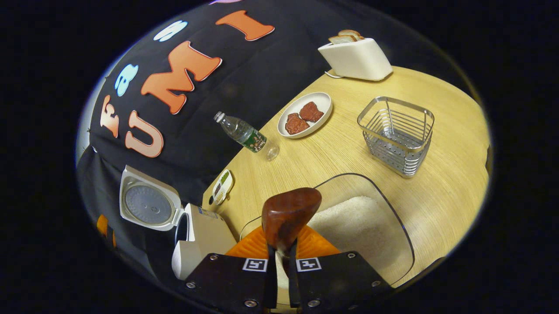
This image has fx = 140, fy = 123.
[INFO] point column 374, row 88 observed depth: 28.3 cm
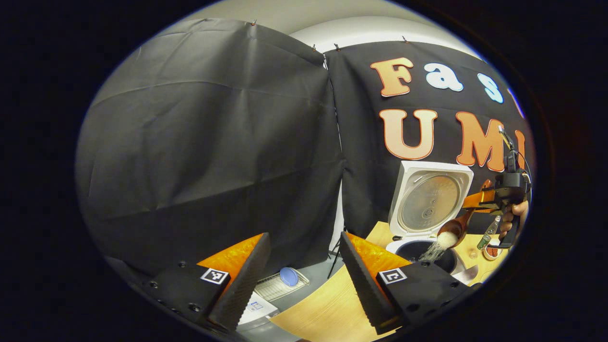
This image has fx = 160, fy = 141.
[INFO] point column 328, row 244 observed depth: 123.5 cm
